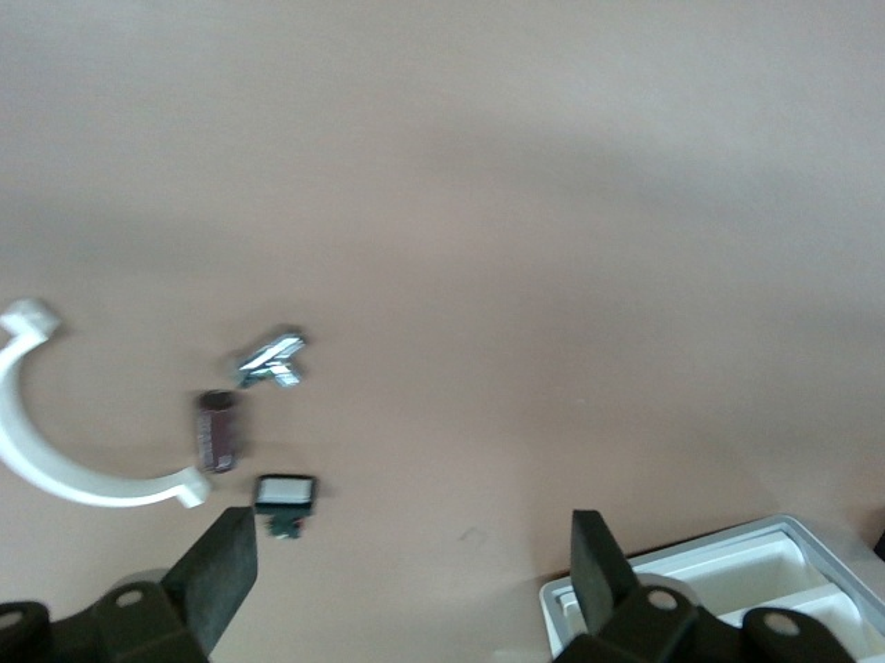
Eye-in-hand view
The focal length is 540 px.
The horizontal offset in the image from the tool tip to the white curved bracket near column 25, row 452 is 31.2 centimeters left.
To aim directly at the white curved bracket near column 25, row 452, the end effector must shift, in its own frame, down.
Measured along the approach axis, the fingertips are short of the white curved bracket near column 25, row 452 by 23.8 centimeters.
